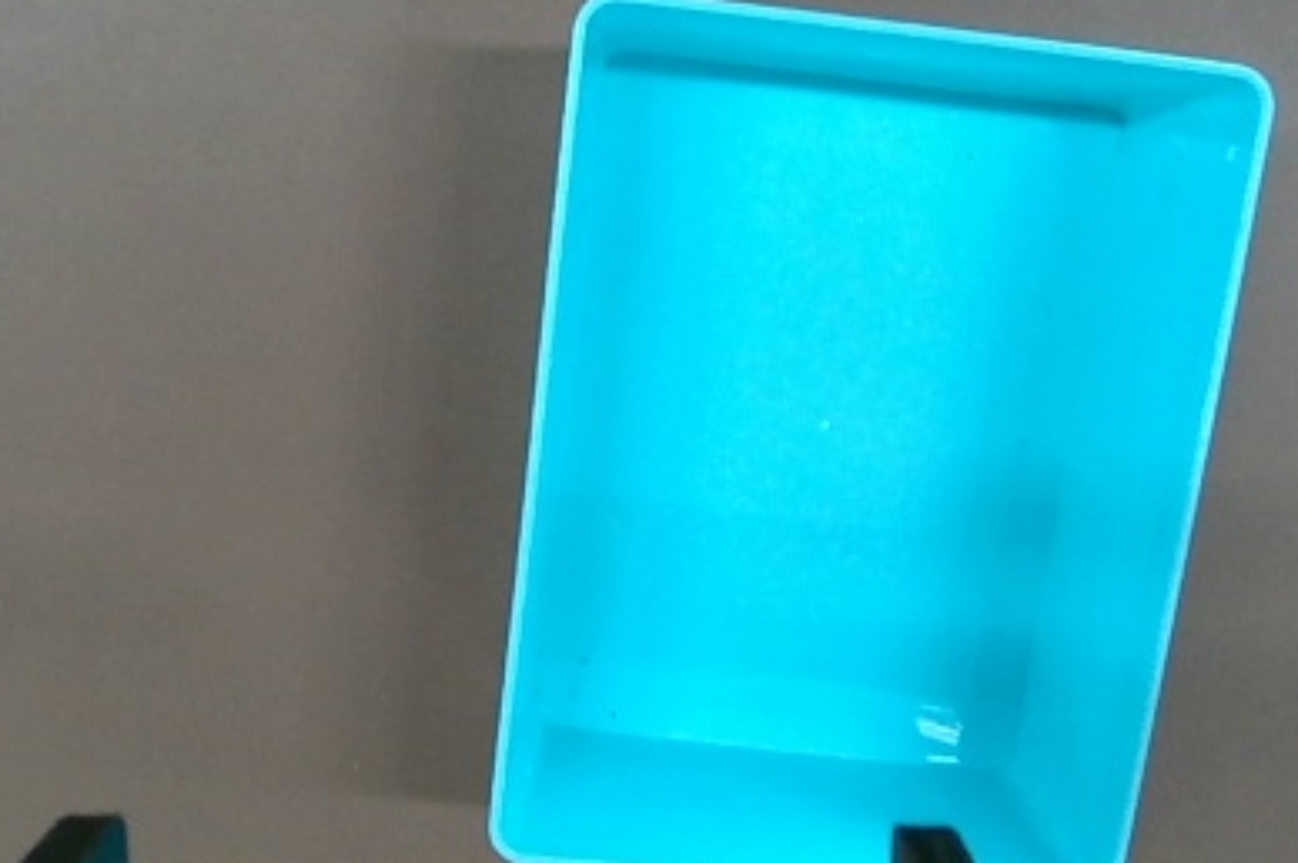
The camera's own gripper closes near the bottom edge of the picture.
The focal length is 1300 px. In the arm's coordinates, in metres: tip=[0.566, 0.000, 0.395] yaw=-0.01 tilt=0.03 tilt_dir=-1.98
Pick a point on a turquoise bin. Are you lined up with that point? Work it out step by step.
Turquoise bin: pixel (891, 279)
Spot straight below the gripper: (582, 391)
Gap right in the image ≈ 0.133 m
Gap up in the image ≈ 0.047 m
Image right, in the arm's axes = (cos(yaw), sin(yaw)) = (cos(-0.01), sin(-0.01)) = (1.000, -0.010)
Image up, in the arm's axes = (-sin(yaw), cos(yaw)) = (0.010, 1.000)
Move = gap right × image right + gap up × image up = 0.133 × (1.000, -0.010) + 0.047 × (0.010, 1.000) = (0.133, 0.046) m
New position = tip + move = (0.566, 0.000) + (0.133, 0.046) = (0.699, 0.046) m
Length of the move = √(0.133² + 0.046²) = 0.141 m
Lined up (within 0.02 m)? 0.141 ≥ 0.02, so no
